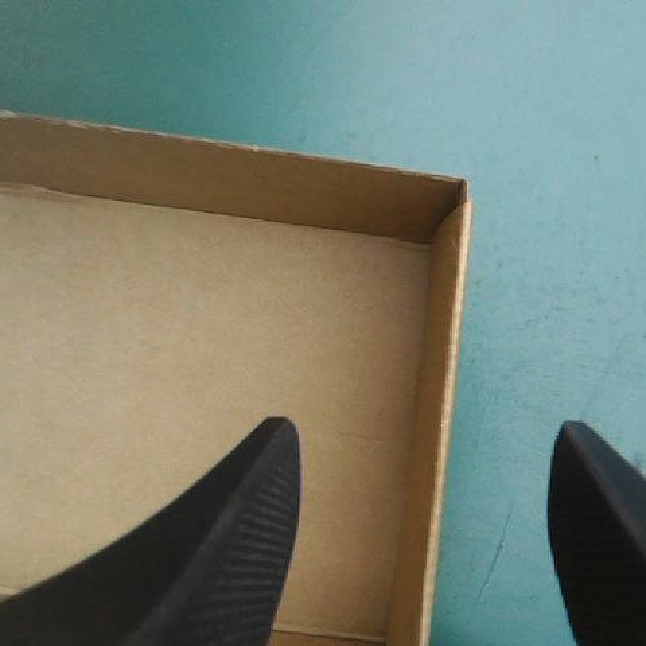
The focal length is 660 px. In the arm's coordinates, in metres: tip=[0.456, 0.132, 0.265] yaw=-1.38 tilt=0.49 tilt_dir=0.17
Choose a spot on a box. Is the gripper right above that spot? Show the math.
Box: pixel (191, 290)
Going straight down, the gripper lands at: (415, 415)
Gap right in the picture: about -0.101 m
Gap up in the picture: about 0.053 m
Picture right, in the arm's axes = (cos(yaw), sin(yaw)) = (cos(-1.38), sin(-1.38)) = (0.190, -0.982)
Picture up, in the arm's axes = (-sin(yaw), cos(yaw)) = (0.982, 0.190)
Move = gap right * picture right + gap up * picture up = -0.101 * (0.190, -0.982) + 0.053 * (0.982, 0.190) = (0.033, 0.109) m
Goal = tip + move = (0.456, 0.132) + (0.033, 0.109) = (0.489, 0.241) m
Distance to move = sqrt(0.033^2 + 0.109^2) = 0.114 m
Lined up (within 0.02 m)? 0.114 >= 0.02, so no
